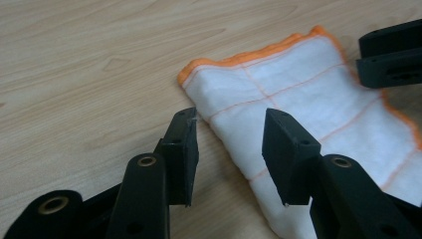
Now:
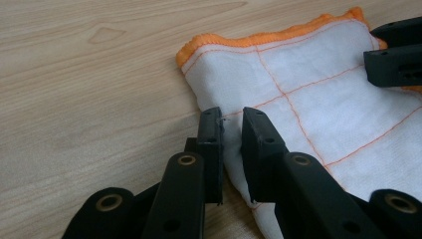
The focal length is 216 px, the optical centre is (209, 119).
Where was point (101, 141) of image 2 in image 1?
[117, 142]
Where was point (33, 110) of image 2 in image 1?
[66, 123]
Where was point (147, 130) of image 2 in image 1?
[152, 132]
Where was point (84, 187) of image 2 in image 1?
[107, 176]
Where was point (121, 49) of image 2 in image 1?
[129, 73]
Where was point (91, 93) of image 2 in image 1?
[107, 107]
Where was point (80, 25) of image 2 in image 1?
[96, 58]
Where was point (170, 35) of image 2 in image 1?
[166, 59]
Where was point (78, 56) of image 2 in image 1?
[96, 81]
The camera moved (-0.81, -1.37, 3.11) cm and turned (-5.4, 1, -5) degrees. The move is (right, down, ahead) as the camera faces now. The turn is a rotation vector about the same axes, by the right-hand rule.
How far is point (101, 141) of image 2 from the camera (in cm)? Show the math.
Same point in image 1: (117, 142)
Lens distortion: small
Without the rotation = (117, 142) rotated by (5.4, -1, 5) degrees = (112, 113)
Disparity in y = 113 - 141 = -28 px
Pixels from centre = 113 - 119 = -6 px
Depth = (focal length × move down - pixels from centre × move ahead) / disparity = (216 × (-1.37) - (-6) × 3.11) / (-28) = (-295.92 - (-18.66)) / (-28) = -277.26 / (-28) = 9.9 cm
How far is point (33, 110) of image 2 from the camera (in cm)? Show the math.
Same point in image 1: (66, 123)
Lens distortion: small
Without the rotation = (66, 123) rotated by (5.4, -1, 5) degrees = (61, 90)
Disparity in x = 61 - 33 = 28 px
Pixels from centre = 61 - 209 = -148 px
Depth = (focal length × move right - pixels from centre × move ahead) / disparity = (216 × (-0.81) - (-148) × 3.11) / 28 = (-174.96 - (-460.28)) / 28 = 285.32 / 28 = 10.2 cm
